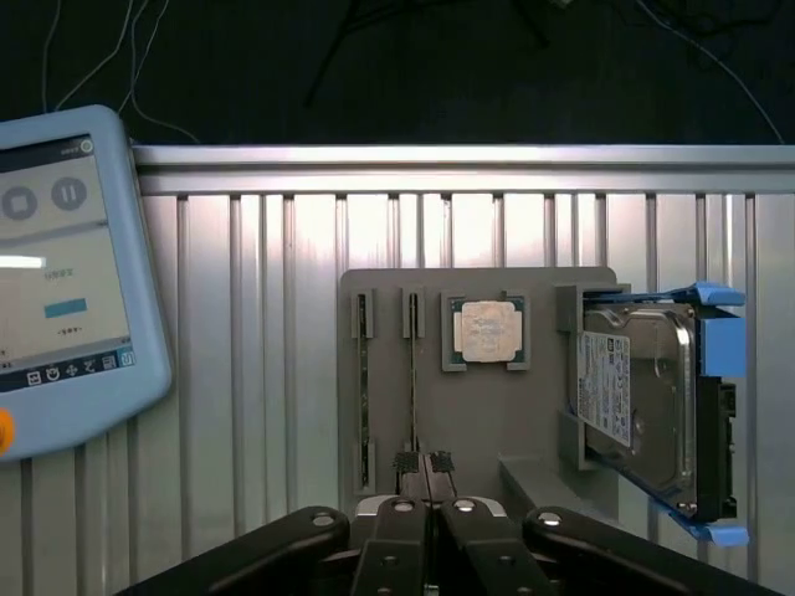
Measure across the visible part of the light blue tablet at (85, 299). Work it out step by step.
Real size ≈ 22.8 cm
Edges: (85, 108), (85, 440)
Size in the image = 440 − 108 = 332 px
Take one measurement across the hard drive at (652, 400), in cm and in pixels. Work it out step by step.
Real size ≈ 9.9 cm
Edges: (650, 303), (654, 496)
Size in the image = √((654 − 650)² + (496 − 303)²) = 193 px
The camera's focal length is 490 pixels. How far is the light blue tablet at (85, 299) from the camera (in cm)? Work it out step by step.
Distance from the camera = focal length × real size / size in the image = 490 × 22.8 / 332 = 33.7 cm
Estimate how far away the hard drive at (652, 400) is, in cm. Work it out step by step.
Distance from the camera = focal length × real size / size in the image = 490 × 9.9 / 193 = 25.1 cm
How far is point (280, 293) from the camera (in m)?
0.371
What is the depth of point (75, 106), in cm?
119.6
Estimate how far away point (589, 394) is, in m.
0.324
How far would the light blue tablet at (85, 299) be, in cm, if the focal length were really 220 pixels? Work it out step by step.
Distance from the camera = focal length × real size / size in the image = 220 × 22.8 / 332 = 15.1 cm
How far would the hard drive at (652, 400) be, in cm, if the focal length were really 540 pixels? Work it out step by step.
Distance from the camera = focal length × real size / size in the image = 540 × 9.9 / 193 = 27.7 cm
